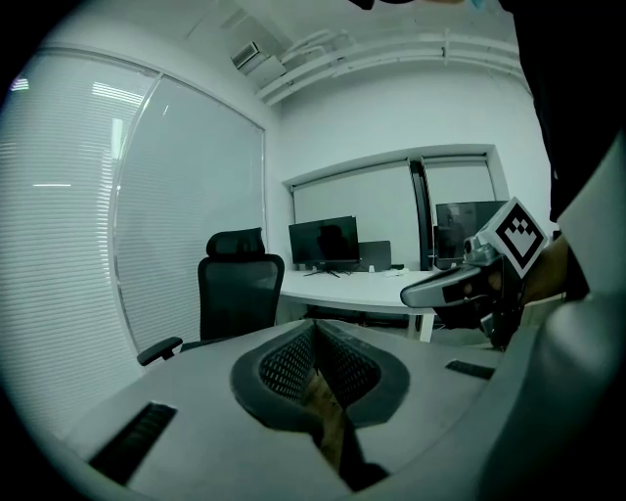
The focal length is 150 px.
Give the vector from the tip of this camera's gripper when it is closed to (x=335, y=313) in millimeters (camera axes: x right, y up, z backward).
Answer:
(300, -870, -1913)

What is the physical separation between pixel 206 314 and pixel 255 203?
3.565ft

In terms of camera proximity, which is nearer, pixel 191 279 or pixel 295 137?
pixel 191 279

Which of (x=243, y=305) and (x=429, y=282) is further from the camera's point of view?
(x=243, y=305)

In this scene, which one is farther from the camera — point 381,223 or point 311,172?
point 311,172

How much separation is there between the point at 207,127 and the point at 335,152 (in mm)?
1236

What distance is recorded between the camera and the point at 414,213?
1.247m

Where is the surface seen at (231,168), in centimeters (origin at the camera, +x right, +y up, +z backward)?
(-74.3, 72.3, -112.6)

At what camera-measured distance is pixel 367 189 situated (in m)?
1.432

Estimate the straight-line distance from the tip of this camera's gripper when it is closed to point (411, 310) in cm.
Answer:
68.7

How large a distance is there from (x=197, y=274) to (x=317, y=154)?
163.3cm

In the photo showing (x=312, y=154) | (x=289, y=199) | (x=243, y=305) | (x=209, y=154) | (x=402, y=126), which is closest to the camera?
(x=243, y=305)

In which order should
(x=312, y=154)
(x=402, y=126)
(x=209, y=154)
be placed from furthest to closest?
(x=312, y=154) > (x=402, y=126) > (x=209, y=154)

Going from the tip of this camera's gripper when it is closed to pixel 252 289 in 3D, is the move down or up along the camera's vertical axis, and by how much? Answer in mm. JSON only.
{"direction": "down", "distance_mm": 157}

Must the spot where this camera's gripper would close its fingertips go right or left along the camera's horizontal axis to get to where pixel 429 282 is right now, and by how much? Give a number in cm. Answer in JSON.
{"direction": "right", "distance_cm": 12.4}

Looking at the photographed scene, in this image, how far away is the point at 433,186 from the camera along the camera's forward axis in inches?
46.10

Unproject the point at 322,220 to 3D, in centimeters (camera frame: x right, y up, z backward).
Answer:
(6.7, 25.2, -126.9)

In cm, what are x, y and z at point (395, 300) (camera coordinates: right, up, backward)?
(37.3, -23.7, -61.4)

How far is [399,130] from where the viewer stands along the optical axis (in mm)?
1092

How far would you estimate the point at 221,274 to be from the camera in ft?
2.433

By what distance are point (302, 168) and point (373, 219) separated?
3.213ft

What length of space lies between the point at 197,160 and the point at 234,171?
35.2 cm

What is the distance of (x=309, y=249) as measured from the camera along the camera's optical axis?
135.8cm

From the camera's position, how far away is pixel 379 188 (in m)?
1.378

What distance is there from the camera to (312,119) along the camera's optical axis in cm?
151.5

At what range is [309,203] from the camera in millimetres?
1753

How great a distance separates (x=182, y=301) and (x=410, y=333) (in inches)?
70.23
